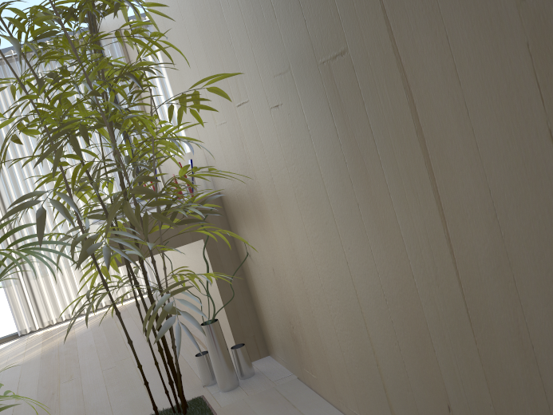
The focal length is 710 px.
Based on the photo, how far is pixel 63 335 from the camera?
16.2 feet

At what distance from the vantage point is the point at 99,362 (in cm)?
392

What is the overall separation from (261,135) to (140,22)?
21.0 inches

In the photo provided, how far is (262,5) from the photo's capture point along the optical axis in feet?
6.29

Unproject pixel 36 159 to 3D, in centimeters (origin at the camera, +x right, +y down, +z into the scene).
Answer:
(-182, -37, 524)

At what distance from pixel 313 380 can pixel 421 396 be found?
3.06ft

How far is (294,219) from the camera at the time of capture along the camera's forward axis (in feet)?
7.37

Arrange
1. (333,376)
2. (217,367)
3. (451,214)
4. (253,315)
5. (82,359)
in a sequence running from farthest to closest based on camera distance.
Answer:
(82,359)
(253,315)
(217,367)
(333,376)
(451,214)

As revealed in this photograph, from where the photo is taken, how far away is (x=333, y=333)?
7.31ft

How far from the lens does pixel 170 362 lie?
202cm

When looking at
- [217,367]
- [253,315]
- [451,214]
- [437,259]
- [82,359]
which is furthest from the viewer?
[82,359]

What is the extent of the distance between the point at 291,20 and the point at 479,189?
0.75 m

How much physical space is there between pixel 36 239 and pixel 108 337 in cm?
121

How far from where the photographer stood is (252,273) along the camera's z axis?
119 inches

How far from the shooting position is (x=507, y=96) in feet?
3.56

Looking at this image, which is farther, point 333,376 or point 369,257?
point 333,376

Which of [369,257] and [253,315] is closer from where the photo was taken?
[369,257]

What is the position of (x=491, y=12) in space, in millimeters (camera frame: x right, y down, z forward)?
(314, -286, 1058)

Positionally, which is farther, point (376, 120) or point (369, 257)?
point (369, 257)

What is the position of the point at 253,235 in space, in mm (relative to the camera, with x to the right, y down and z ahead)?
(-93, 112, 2799)

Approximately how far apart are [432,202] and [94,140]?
14.2ft

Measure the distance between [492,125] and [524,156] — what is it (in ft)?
0.26

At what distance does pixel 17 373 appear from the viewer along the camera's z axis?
4207 mm
